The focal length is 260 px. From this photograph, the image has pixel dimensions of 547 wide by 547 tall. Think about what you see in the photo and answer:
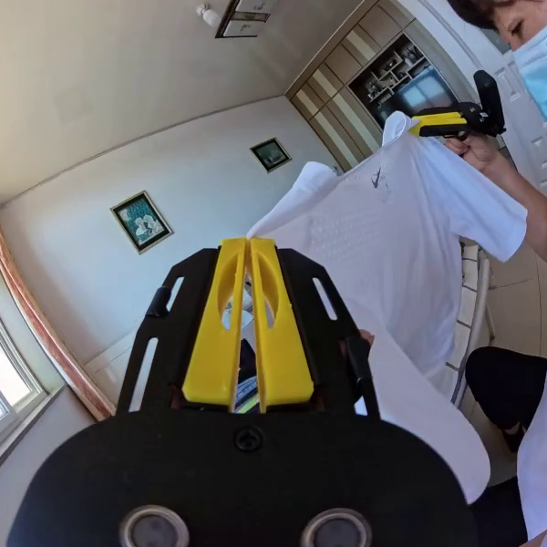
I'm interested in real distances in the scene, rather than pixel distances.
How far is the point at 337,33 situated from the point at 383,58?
2.579 ft

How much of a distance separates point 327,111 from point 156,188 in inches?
123.41

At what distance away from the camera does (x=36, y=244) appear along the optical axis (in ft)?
6.232

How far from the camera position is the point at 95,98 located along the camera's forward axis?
1.573 m

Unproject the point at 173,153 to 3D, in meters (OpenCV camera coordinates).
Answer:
(-1.234, -1.492, 2.799)

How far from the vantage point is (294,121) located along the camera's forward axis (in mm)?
3913

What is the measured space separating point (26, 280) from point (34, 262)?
208 mm

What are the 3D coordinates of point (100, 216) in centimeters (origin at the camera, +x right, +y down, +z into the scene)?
(-185.4, -58.0, 229.5)

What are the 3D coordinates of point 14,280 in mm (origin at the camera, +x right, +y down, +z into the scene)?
(-2288, 148, 1525)

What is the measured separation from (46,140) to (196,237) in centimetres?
193.5

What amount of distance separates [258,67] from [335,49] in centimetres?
140.8

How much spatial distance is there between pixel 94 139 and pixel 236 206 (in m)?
1.892

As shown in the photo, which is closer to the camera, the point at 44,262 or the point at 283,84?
the point at 44,262

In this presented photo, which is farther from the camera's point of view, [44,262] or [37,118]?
[44,262]

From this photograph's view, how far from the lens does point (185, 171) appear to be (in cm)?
284.6

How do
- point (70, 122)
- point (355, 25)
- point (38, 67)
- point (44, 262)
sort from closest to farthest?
point (38, 67)
point (70, 122)
point (44, 262)
point (355, 25)

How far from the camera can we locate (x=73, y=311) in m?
2.042

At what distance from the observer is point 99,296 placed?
2204 millimetres

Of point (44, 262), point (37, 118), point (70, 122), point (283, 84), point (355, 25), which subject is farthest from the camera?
point (283, 84)

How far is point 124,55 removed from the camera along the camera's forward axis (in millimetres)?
1352

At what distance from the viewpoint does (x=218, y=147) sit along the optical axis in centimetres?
311.6

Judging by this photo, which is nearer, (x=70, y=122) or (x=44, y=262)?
(x=70, y=122)

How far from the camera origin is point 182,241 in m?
2.716
